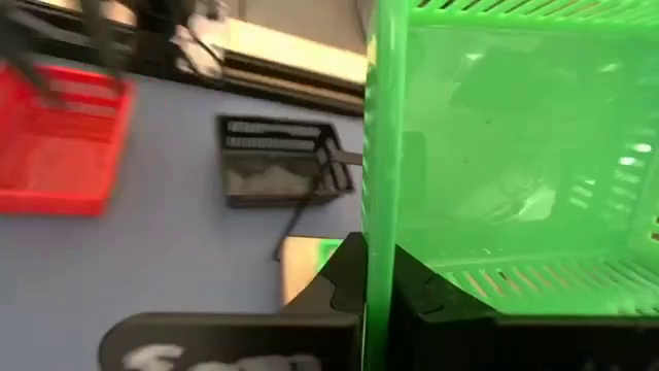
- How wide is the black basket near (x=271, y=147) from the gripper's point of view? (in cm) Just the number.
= 14
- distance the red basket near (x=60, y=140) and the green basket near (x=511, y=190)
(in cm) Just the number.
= 41
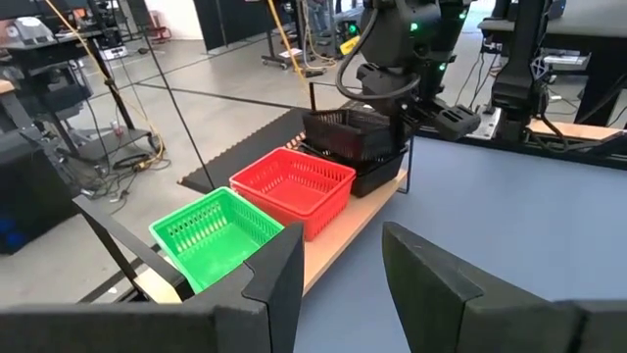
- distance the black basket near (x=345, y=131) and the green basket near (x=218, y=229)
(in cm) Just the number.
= 23
